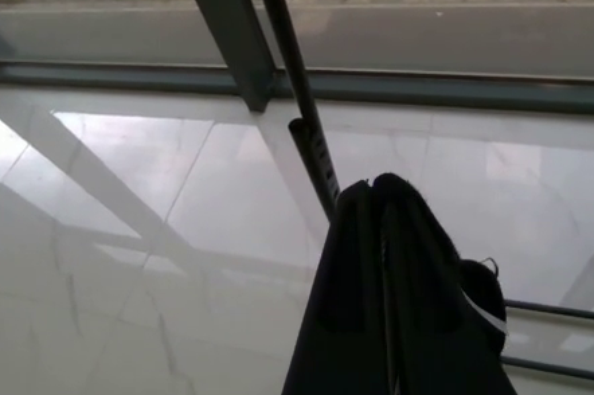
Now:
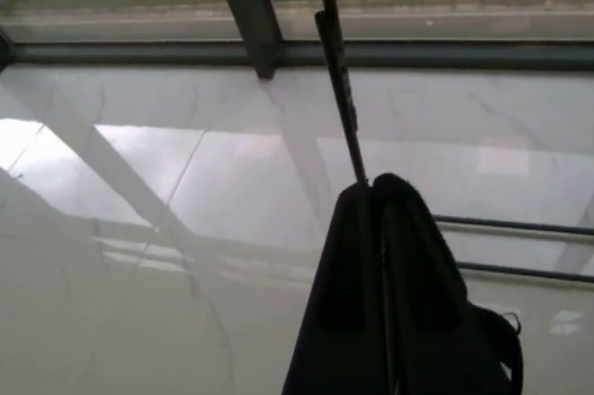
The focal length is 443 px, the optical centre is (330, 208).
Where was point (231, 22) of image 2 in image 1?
[220, 48]
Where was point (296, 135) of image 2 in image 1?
[288, 179]
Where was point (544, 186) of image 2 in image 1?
[564, 254]
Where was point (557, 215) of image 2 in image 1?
[577, 292]
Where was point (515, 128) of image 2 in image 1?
[532, 181]
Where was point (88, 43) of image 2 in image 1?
[69, 63]
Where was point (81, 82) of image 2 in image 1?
[61, 107]
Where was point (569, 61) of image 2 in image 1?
out of view
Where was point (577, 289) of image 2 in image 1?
out of view
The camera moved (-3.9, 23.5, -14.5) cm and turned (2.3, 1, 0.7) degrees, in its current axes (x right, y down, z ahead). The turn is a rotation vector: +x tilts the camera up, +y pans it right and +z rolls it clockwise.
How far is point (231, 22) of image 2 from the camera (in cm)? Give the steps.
Match in image 1: (220, 48)
Lens distortion: small
Corrected for the turn = (220, 48) rotated by (-2.3, -1, -0.7) degrees = (211, 69)
Parallax in y = 69 − 22 = 47 px
Pixels from centre = 69 − 208 = -139 px
Depth = (focal length × move down − pixels from centre × move ahead) / parallax = (443 × 23.5 − (-139) × (-14.5)) / 47 = (10410.5 − 2015.5) / 47 = 8395 / 47 = 178.6 cm
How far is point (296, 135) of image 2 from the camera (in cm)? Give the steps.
Match in image 1: (288, 179)
Lens distortion: small
Corrected for the turn = (288, 179) rotated by (-2.3, -1, -0.7) degrees = (280, 197)
Parallax in y = 197 − 135 = 62 px
Pixels from centre = 197 − 208 = -11 px
Depth = (focal length × move down − pixels from centre × move ahead) / parallax = (443 × 23.5 − (-11) × (-14.5)) / 62 = (10410.5 − 159.5) / 62 = 10251 / 62 = 165.3 cm
